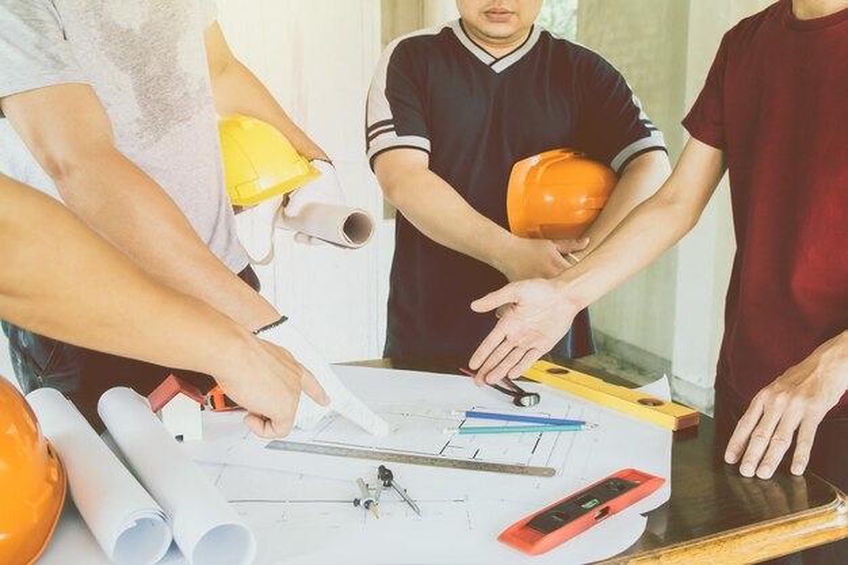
<question>Of the orange hard hat near 557,194 and the red spirit level, which sits deeper in the scene?</question>
<answer>the orange hard hat</answer>
<question>Of the point at 820,147 and the metal ruler near 409,458, which sits deeper in the scene?</question>
<answer>the point at 820,147</answer>
<question>Of the point at 237,308 and the point at 405,90, which sits deeper in the scene?</question>
<answer>the point at 405,90</answer>
<question>What depth does the camera see the point at 287,274 at?</question>
<answer>2.54 metres</answer>
<question>Distance, the red spirit level near 579,511 to the metal ruler near 409,458?</question>
<answer>0.25 metres</answer>
<question>How much is the distance from the point at 237,308 to the orange hard hat near 557,194?</question>
<answer>0.74 metres</answer>
<question>Compute the norm of the vector from the point at 287,274 to the point at 820,147.</question>
<answer>1.21 metres</answer>
